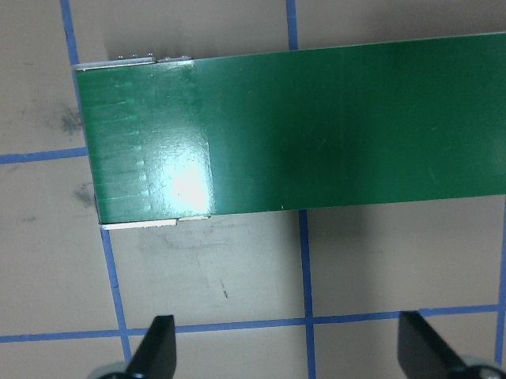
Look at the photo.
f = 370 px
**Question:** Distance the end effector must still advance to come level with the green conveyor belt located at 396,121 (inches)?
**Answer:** 8.0 in

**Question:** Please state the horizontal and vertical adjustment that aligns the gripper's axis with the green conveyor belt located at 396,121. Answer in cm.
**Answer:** right: 12.4 cm, up: 10.3 cm

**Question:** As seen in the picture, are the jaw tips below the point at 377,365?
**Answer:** no

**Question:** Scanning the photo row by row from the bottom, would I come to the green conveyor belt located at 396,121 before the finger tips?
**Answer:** no

